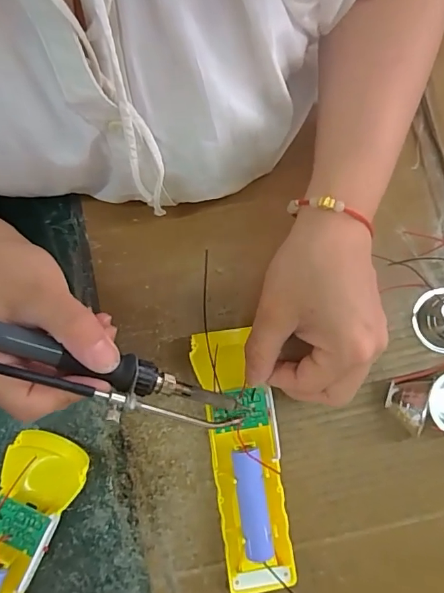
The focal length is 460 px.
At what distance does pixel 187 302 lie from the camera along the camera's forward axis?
32.5 cm

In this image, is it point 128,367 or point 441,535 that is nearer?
point 128,367

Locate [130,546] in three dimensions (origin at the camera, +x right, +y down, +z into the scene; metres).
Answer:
(-0.060, 0.162, 0.298)

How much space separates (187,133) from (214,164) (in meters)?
0.027

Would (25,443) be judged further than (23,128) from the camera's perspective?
Yes

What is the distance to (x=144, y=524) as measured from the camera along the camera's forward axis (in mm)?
298

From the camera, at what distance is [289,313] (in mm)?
250

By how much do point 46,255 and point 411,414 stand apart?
9.53 inches

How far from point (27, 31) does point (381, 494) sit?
333 millimetres

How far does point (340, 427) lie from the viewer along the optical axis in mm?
318

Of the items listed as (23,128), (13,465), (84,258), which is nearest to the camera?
(23,128)

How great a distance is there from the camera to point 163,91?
0.223 metres

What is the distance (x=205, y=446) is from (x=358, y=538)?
0.115 metres

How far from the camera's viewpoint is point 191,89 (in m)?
0.223

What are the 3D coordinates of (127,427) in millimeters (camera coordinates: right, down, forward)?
(-65, 88, 309)

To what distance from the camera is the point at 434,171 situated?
33.7 cm

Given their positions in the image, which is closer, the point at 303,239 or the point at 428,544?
the point at 303,239

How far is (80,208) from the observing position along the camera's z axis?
0.332 metres

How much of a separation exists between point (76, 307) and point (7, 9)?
133mm

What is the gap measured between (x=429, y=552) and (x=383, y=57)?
0.306 m

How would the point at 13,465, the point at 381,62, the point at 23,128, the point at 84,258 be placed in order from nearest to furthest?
the point at 23,128
the point at 381,62
the point at 13,465
the point at 84,258

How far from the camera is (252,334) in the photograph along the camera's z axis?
268 mm

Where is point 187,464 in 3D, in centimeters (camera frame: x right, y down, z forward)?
(-2.3, 11.1, 30.6)
